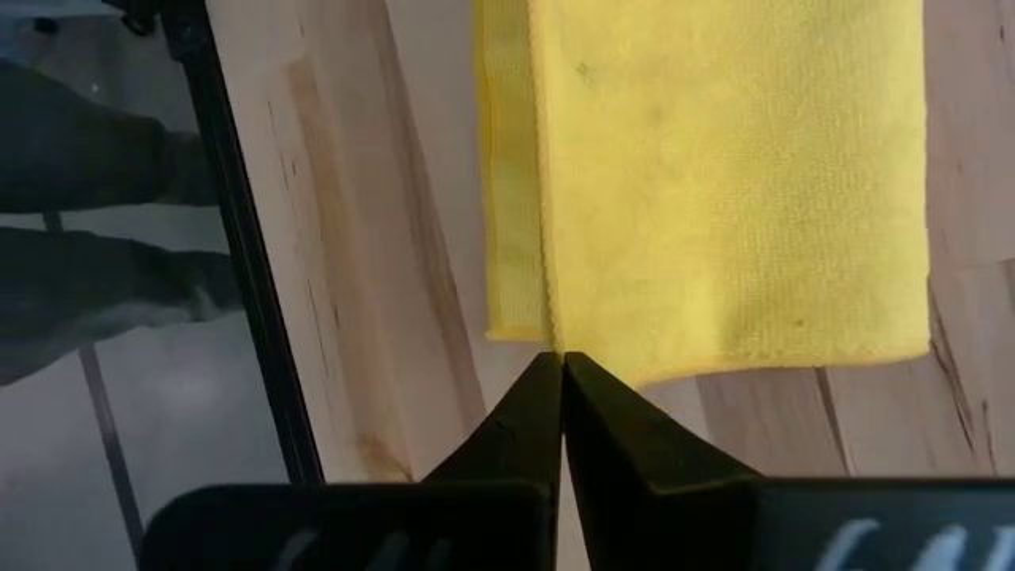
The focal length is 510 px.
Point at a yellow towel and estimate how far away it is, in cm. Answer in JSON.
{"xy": [703, 124], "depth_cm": 16.9}
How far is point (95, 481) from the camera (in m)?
1.363
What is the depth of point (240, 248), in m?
0.252
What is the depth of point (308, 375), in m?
0.247
